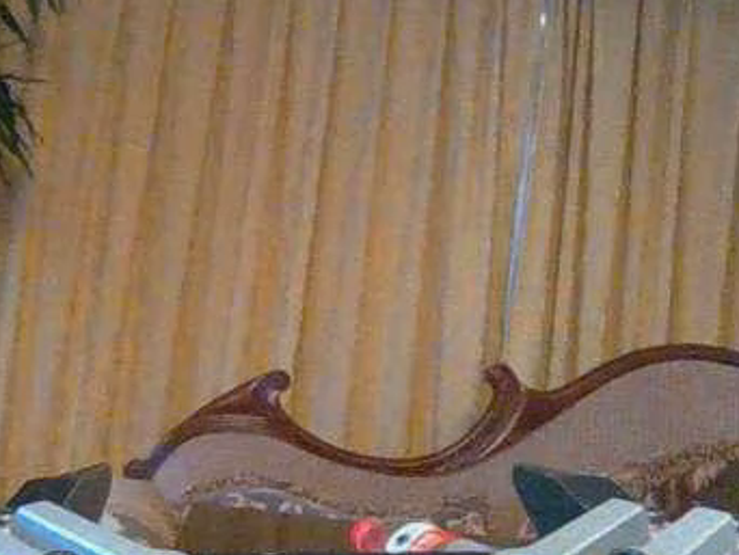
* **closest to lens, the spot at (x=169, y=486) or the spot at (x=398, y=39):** the spot at (x=169, y=486)
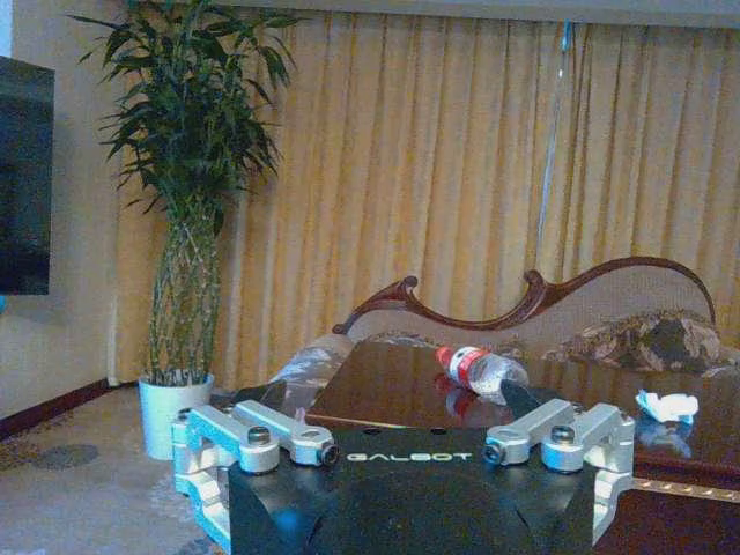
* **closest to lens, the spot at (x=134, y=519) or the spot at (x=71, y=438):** the spot at (x=134, y=519)
